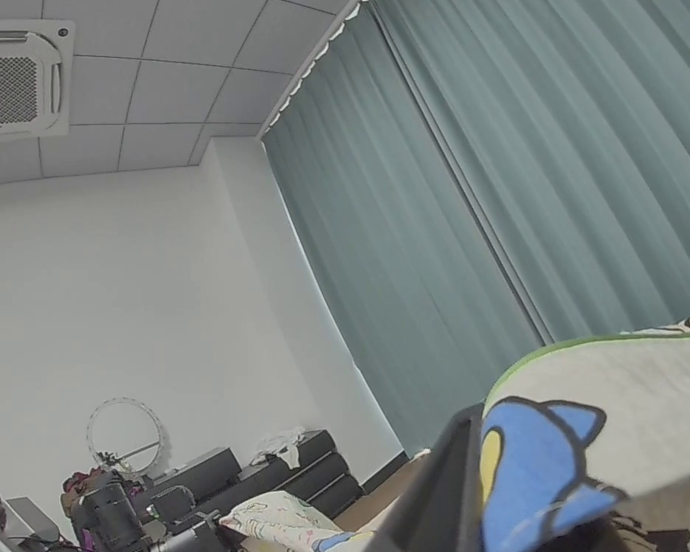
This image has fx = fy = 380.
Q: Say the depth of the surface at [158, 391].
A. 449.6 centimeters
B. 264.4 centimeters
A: B
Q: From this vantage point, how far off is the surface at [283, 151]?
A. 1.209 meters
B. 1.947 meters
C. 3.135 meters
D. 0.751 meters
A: C
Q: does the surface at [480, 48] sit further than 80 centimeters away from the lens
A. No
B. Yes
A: B
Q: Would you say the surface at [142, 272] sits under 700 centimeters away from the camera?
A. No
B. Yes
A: B
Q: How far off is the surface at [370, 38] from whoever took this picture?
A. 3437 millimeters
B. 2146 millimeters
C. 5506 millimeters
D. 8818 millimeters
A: B
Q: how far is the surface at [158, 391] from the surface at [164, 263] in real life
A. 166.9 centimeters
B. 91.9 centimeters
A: B
